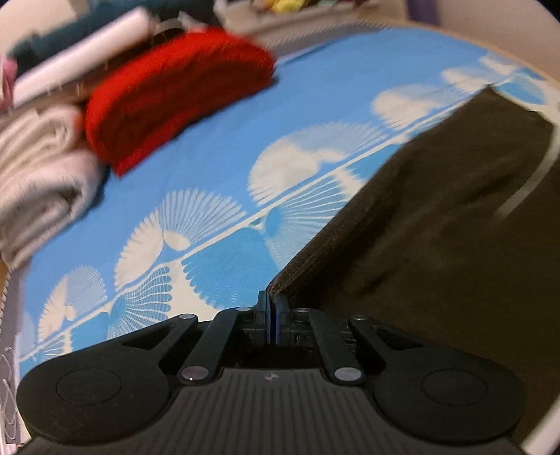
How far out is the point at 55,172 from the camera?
1.614 ft

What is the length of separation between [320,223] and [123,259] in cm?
36.2

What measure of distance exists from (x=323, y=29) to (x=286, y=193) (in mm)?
1203

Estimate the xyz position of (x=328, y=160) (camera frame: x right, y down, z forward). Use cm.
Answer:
(9.6, -12.8, 43.5)

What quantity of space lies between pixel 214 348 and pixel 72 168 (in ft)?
2.34

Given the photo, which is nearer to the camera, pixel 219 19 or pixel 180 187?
pixel 180 187

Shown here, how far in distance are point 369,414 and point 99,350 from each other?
76 millimetres

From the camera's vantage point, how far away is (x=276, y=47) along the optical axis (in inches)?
39.09

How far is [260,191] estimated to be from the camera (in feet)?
1.43

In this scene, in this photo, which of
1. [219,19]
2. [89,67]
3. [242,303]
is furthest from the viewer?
[219,19]

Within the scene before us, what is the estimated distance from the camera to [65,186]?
0.52 meters

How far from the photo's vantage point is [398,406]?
0.04m

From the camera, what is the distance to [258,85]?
26.96 inches

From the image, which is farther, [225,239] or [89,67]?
[89,67]

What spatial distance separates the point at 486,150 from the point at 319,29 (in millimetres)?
1190

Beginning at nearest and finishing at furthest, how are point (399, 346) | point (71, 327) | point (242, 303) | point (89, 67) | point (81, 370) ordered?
point (81, 370), point (399, 346), point (242, 303), point (71, 327), point (89, 67)

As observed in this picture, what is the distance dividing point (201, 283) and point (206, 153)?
1.084ft

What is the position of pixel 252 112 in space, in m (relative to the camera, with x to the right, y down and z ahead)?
(-0.056, -0.316, 0.628)

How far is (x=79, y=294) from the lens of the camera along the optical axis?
1.388 feet

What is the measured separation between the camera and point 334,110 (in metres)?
0.53

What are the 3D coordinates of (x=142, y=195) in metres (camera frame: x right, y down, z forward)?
(-0.301, -0.088, 0.544)

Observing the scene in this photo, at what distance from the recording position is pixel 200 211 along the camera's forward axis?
1.476 feet

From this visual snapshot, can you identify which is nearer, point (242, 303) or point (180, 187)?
point (242, 303)
